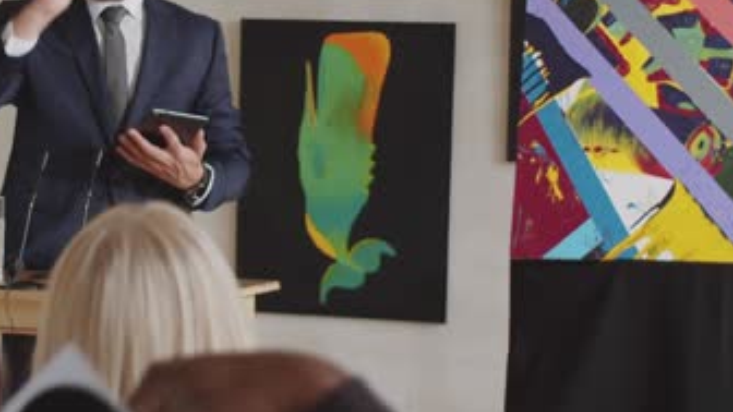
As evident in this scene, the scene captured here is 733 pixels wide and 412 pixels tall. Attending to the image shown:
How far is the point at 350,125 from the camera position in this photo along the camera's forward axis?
515 cm

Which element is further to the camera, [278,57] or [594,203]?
[278,57]

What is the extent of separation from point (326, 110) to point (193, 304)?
3701mm

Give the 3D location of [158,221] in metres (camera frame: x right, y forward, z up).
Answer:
(-0.17, 1.51, -0.01)

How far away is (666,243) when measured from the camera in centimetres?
335

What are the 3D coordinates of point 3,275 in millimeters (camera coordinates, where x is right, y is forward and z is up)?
(-757, 3916, -146)

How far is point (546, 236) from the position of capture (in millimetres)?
3391

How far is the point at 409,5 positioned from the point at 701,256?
1.94 m

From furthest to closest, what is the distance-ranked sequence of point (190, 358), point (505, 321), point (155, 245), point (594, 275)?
point (505, 321) > point (594, 275) > point (155, 245) > point (190, 358)

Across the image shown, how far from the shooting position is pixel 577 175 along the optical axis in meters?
3.38

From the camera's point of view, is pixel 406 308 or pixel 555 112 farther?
pixel 406 308

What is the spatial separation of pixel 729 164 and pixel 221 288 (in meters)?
2.01

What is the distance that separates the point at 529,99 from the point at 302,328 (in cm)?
196

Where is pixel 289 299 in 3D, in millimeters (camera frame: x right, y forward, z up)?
(-213, 5213, -258)

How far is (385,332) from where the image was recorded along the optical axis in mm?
5164

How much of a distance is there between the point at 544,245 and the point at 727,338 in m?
0.35

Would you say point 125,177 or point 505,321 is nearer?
point 125,177

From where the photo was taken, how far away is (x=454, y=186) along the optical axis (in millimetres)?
5119

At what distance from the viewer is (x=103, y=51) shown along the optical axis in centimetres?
386

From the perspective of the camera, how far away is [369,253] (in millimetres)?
5148

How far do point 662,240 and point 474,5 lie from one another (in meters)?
1.86

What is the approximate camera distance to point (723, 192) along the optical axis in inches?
132

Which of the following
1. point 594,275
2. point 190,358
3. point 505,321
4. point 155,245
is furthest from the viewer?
point 505,321
